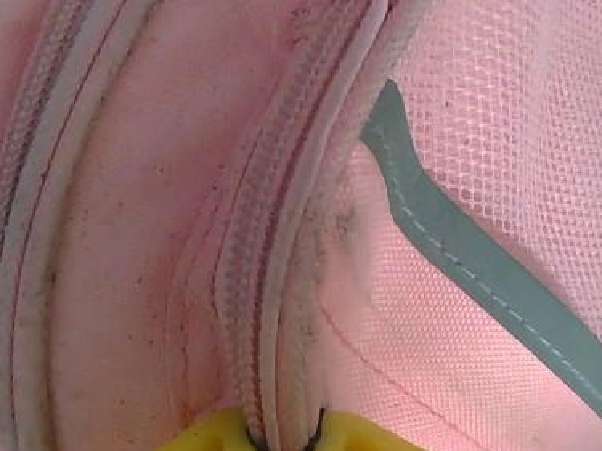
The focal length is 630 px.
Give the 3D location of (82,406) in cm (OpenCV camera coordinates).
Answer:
(-4.1, 3.4, 11.7)

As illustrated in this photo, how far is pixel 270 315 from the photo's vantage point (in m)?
0.086

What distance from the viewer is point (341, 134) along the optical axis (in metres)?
0.087

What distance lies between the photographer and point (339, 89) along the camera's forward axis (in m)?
0.088

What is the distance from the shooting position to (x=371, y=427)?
0.280 feet

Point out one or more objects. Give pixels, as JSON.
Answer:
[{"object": "grey strip", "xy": [492, 288]}]

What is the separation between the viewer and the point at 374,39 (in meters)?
0.091

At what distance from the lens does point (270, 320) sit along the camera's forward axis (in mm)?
86

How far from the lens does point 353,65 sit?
8.9cm

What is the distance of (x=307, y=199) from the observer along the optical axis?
0.086 metres
